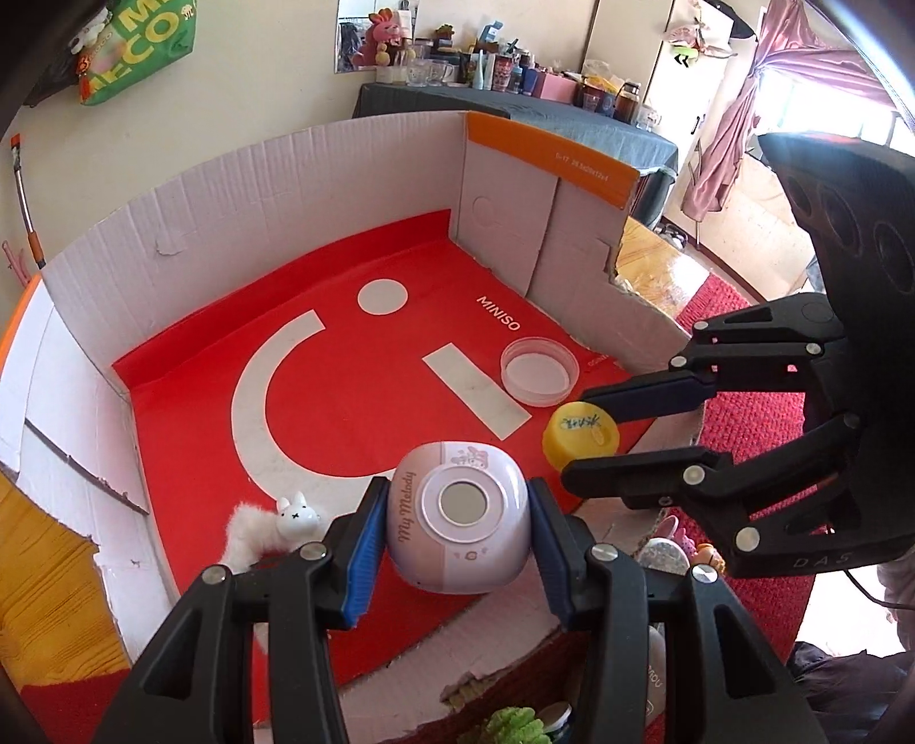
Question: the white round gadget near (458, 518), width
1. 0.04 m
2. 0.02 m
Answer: 1. 0.04 m

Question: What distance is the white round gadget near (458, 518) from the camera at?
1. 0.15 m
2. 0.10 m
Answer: 2. 0.10 m

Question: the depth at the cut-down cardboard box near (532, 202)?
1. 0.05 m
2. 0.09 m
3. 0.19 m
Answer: 3. 0.19 m

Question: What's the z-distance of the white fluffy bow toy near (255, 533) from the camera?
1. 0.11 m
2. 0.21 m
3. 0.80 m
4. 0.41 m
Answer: 1. 0.11 m

